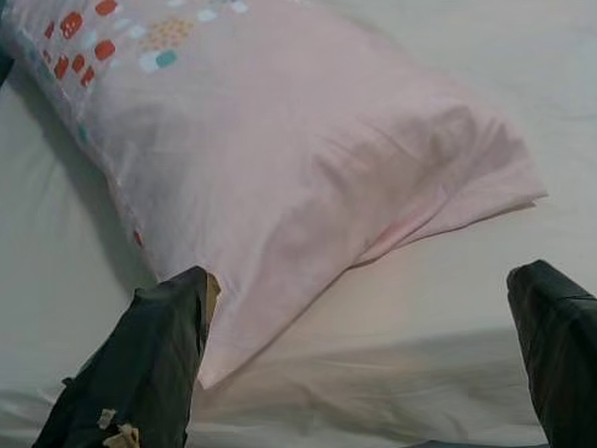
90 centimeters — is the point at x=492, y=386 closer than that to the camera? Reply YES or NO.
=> YES
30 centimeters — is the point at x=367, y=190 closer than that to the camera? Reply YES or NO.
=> NO
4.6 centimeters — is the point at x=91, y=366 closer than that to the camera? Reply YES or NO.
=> NO
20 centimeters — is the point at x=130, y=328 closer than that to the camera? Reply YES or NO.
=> YES
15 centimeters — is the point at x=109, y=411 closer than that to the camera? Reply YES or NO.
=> YES
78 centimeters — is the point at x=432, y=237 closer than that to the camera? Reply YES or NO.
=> YES
